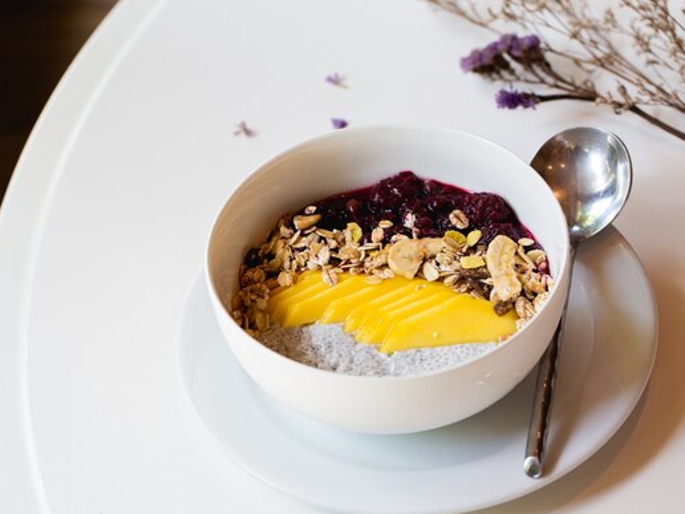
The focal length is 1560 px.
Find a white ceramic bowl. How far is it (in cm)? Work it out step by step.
Location: (363, 171)
Edge pixels: (209, 241), (562, 304)
Apparent span = sqrt((562 - 209)**2 + (304 - 241)**2) = 359 px
Real span ~ 14.8 cm
Depth = focal length * real span / apparent span = 1560 * 14.8 / 359 = 64.3 cm
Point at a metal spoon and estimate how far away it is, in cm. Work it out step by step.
Location: (587, 213)
Edge pixels: (531, 476), (595, 128)
Apparent span = sqrt((595 - 531)**2 + (476 - 128)**2) = 354 px
Real span ~ 15.7 cm
Depth = focal length * real span / apparent span = 1560 * 15.7 / 354 = 69.2 cm
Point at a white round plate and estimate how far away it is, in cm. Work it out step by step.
Location: (456, 446)
Edge pixels: (225, 450), (651, 367)
Apparent span = sqrt((651 - 225)**2 + (450 - 367)**2) = 434 px
Real span ~ 17.1 cm
Depth = focal length * real span / apparent span = 1560 * 17.1 / 434 = 61.5 cm
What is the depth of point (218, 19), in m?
0.840
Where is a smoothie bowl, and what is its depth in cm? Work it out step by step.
Location: (389, 275)
Edge pixels: (209, 288), (564, 262)
Apparent span = sqrt((564 - 209)**2 + (288 - 262)**2) = 356 px
Real span ~ 14.6 cm
Depth = focal length * real span / apparent span = 1560 * 14.6 / 356 = 64.0 cm
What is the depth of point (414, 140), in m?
0.669
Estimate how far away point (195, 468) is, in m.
0.643
